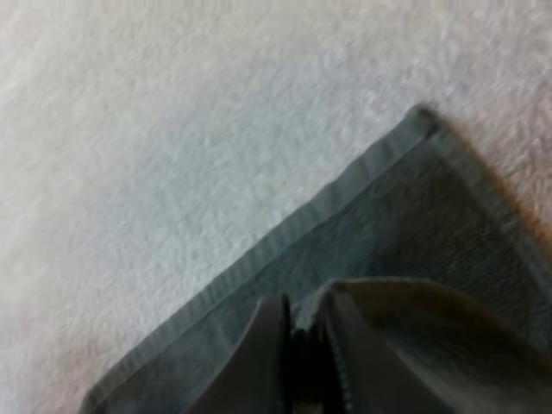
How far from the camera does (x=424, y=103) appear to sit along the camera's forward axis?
0.20 meters

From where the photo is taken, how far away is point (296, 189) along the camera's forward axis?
9.20 inches

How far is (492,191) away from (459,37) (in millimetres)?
57

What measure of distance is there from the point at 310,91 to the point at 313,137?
0.064 ft

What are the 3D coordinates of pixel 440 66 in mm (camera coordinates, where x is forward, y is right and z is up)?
(194, 58, 54)

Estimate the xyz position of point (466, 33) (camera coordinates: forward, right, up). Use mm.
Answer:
(189, 66, 65)

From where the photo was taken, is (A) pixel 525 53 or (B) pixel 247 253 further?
(B) pixel 247 253

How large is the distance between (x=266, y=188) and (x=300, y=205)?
1.9 centimetres

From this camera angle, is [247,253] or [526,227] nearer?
[526,227]

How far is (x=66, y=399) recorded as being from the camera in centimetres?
35.9

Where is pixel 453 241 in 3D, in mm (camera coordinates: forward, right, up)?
(199, 65, -10)

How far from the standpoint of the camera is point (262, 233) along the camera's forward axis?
0.25 metres

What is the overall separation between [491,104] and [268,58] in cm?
10.0

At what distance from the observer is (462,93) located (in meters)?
0.19

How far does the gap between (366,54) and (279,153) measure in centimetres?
5.6

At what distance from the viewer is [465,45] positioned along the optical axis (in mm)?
189

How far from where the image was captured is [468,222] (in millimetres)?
196

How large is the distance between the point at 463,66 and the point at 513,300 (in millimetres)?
86

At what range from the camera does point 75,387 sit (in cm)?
35.2

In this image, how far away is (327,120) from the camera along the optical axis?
0.724 feet
